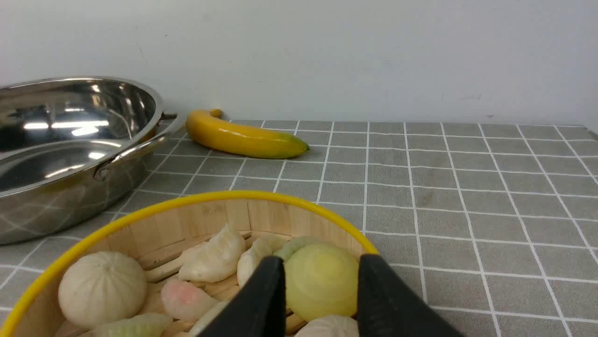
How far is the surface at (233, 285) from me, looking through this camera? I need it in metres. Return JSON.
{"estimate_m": 0.307}
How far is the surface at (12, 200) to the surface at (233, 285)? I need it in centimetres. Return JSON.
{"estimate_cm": 19.0}
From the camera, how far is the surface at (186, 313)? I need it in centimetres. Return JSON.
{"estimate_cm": 27.2}
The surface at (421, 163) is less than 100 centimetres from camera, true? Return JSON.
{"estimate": true}
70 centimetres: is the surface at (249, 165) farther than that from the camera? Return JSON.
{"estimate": false}
